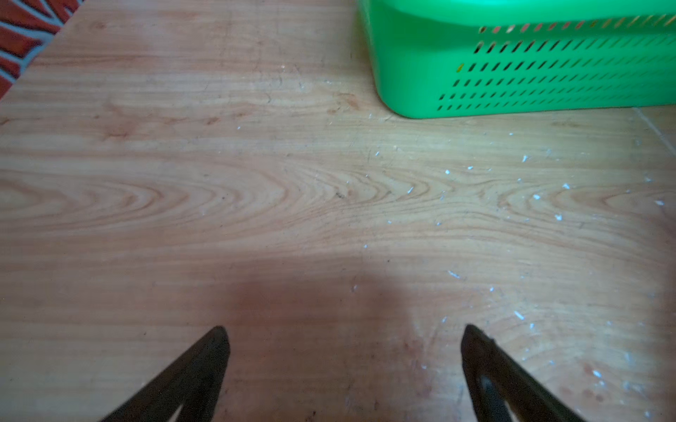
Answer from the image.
### How far into the scene is point 548,138, counting from the camera, in cm? Return JSON.
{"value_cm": 19}

### which is deeper point 572,85 or point 176,90
Return JSON.
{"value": "point 176,90"}

### Give the depth of point 333,261 relative to the camera. In cm, please. Return JSON.
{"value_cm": 15}

### which of point 192,167 and point 543,333 does the camera see from farther away
Return JSON.
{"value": "point 192,167"}

### What's the range from the camera to point 131,367, in cm? Return JSON.
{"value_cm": 12}

### For the log: distance between point 333,261 and point 131,367, in cm? Return JSON.
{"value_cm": 11}

